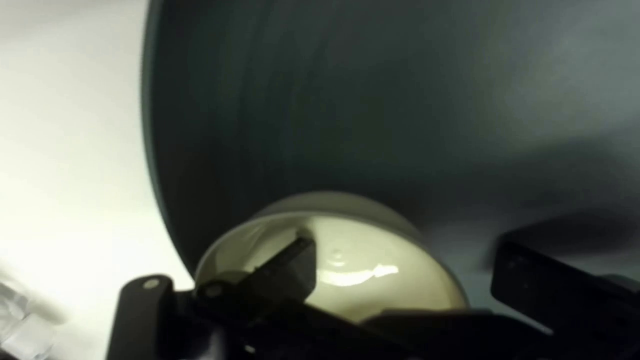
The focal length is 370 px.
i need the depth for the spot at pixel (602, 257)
15 centimetres
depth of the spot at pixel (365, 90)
12 centimetres
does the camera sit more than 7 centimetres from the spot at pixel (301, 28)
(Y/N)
Y
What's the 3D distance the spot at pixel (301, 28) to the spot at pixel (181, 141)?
6 centimetres
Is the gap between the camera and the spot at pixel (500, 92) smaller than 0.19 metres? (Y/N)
Y
